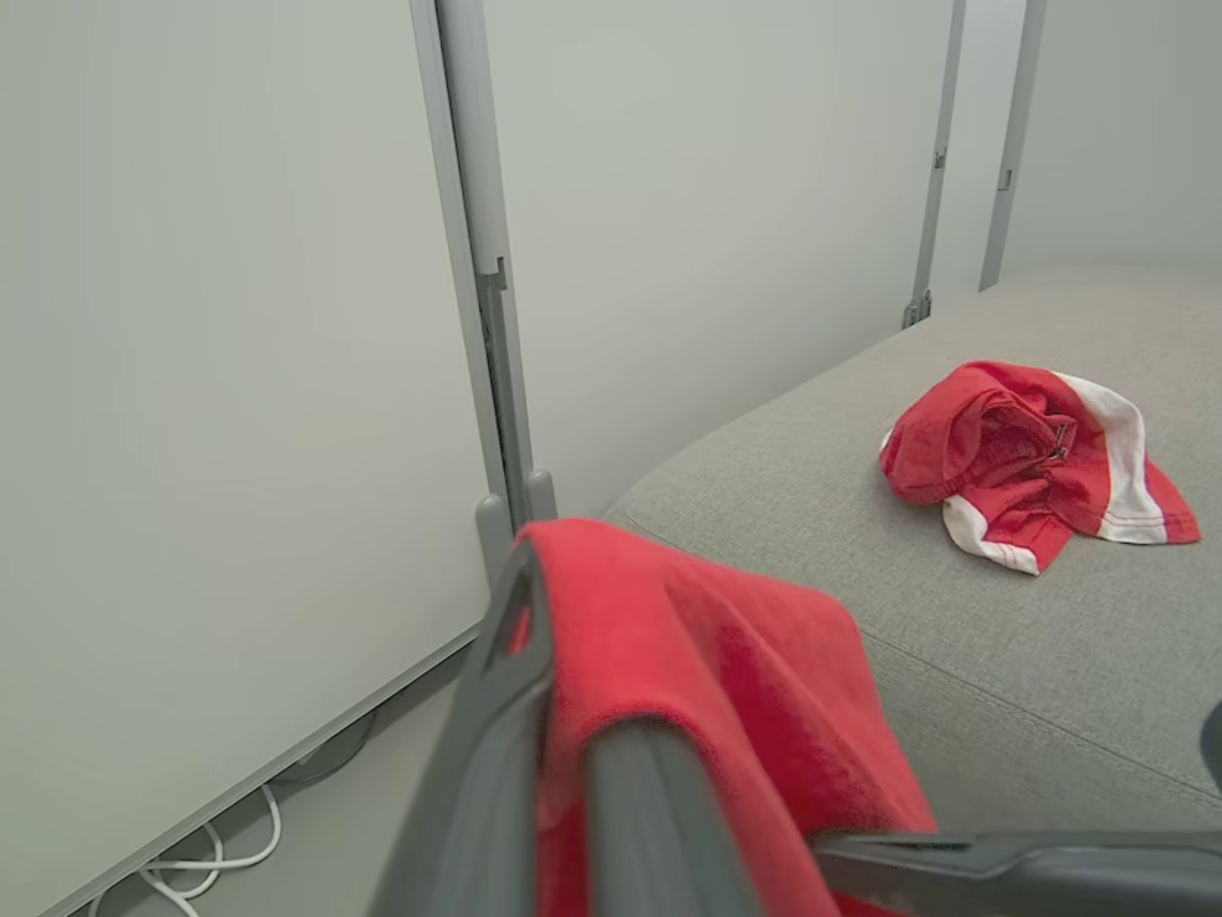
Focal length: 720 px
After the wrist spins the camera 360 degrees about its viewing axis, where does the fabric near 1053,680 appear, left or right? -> right
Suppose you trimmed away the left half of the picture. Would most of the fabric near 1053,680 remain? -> yes
